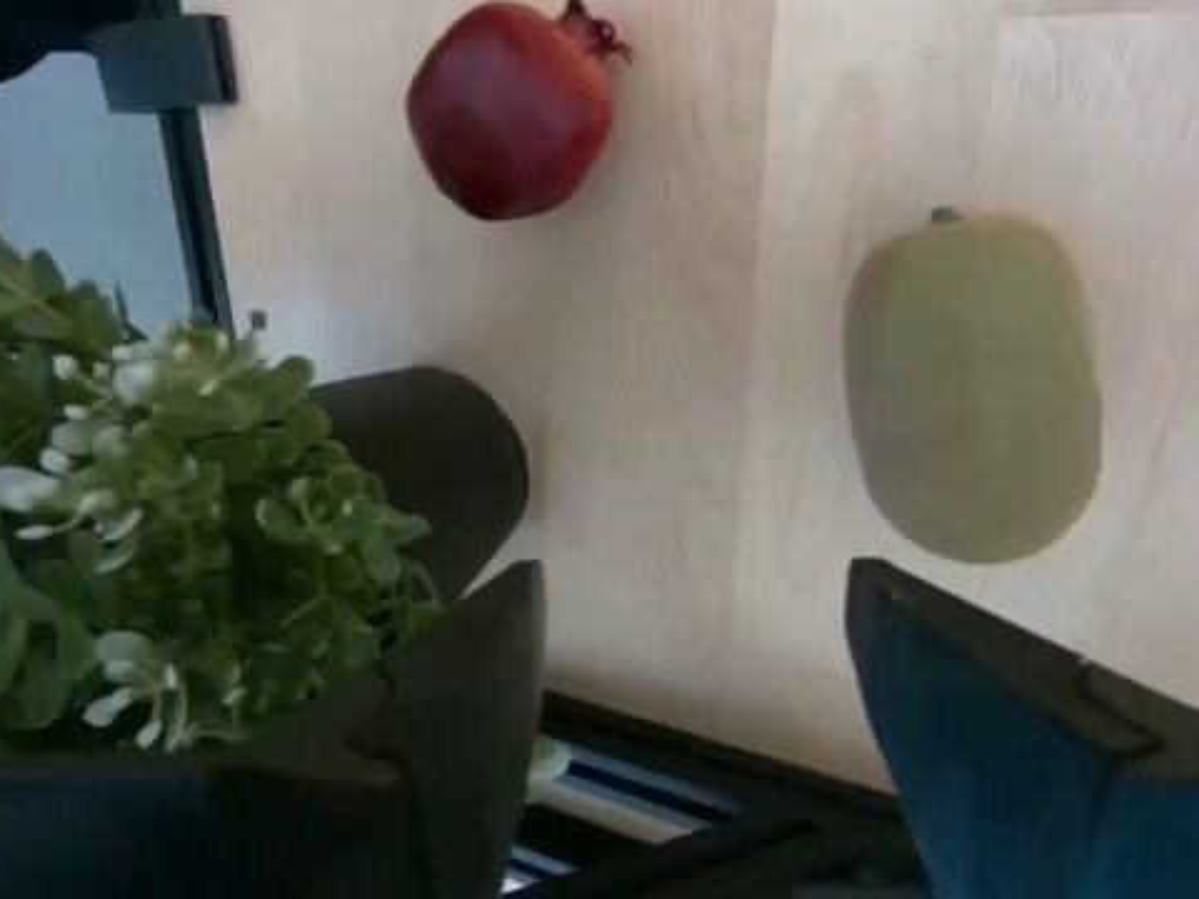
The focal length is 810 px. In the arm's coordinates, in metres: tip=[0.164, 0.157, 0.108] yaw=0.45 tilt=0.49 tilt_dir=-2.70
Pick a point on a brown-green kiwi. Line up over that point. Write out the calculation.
Brown-green kiwi: at (975, 378)
Going straight down, the gripper lands at: (836, 425)
Gap right in the image ~ 0.027 m
Gap up in the image ~ 0.017 m
Image right, in the arm's axes = (cos(yaw), sin(yaw)) = (cos(0.45), sin(0.45)) = (0.900, 0.435)
Image up, in the arm's axes = (-sin(yaw), cos(yaw)) = (-0.435, 0.900)
Move = gap right * image right + gap up * image up = 0.027 * (0.900, 0.435) + 0.017 * (-0.435, 0.900) = (0.017, 0.027) m
New position = tip + move = (0.164, 0.157) + (0.017, 0.027) = (0.181, 0.184) m
Length of the move = sqrt(0.017**2 + 0.027**2) = 0.032 m
Lined up to begin with (within 0.02 m)? 0.032 >= 0.02, so no
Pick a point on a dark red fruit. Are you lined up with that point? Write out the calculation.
Dark red fruit: at (513, 106)
Going straight down, the gripper lands at: (836, 425)
Gap right in the image ~ -0.073 m
Gap up in the image ~ 0.065 m
Image right, in the arm's axes = (cos(yaw), sin(yaw)) = (cos(0.45), sin(0.45)) = (0.900, 0.435)
Image up, in the arm's axes = (-sin(yaw), cos(yaw)) = (-0.435, 0.900)
Move = gap right * image right + gap up * image up = -0.073 * (0.900, 0.435) + 0.065 * (-0.435, 0.900) = (-0.094, 0.027) m
New position = tip + move = (0.164, 0.157) + (-0.094, 0.027) = (0.070, 0.184) m
Length of the move = sqrt((-0.094)**2 + 0.027**2) = 0.098 m
Lined up (within 0.02 m)? 0.098 >= 0.02, so no
